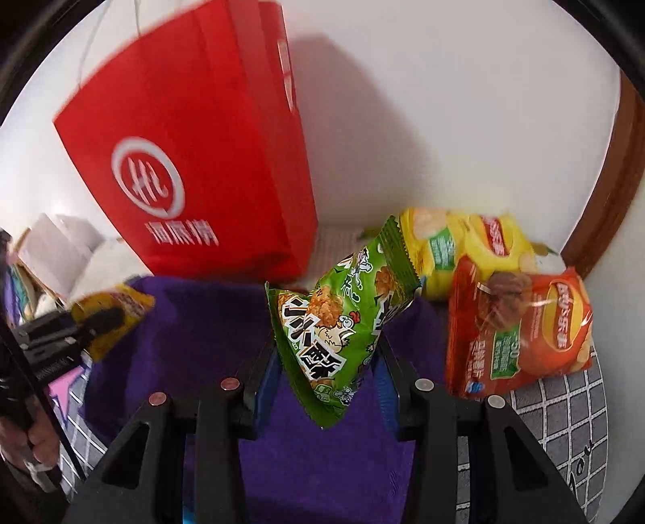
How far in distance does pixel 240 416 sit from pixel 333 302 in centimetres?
5.2

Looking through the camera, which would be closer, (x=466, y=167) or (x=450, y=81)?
(x=450, y=81)

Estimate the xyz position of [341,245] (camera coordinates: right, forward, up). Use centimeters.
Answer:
(1.8, 30.4, 3.5)

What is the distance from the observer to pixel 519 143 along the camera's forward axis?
0.659 ft

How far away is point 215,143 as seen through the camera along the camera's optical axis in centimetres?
13.4

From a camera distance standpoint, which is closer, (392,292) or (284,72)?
(392,292)

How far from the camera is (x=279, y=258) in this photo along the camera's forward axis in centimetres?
22.6

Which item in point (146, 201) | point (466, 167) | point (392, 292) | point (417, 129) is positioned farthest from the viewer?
point (466, 167)

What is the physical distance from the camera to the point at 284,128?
171 millimetres

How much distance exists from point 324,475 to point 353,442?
37 millimetres

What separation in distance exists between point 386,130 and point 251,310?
231 millimetres

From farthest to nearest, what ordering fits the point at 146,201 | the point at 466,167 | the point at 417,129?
the point at 466,167
the point at 417,129
the point at 146,201

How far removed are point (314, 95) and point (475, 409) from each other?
275mm

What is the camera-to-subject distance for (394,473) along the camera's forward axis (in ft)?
0.45

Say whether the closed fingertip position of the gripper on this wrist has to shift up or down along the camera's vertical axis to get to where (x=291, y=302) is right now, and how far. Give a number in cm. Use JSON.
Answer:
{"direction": "up", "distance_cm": 2.5}

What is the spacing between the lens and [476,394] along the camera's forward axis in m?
0.15

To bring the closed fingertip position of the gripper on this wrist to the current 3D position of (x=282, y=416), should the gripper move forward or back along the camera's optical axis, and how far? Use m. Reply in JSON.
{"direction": "forward", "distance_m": 0.050}

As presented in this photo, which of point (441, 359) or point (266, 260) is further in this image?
point (266, 260)

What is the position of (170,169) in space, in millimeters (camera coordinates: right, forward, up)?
(-117, 147, 79)

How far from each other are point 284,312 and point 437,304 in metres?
0.17

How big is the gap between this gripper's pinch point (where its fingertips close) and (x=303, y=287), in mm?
143

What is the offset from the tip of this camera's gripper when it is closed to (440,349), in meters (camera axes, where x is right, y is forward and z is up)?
(0.086, 0.041, -0.021)

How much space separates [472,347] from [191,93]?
26.0 centimetres

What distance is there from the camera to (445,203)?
29.0cm

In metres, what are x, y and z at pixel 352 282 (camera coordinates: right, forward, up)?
(0.009, 0.090, -0.003)

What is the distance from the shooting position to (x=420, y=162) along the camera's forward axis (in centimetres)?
25.2

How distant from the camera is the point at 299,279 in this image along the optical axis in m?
0.27
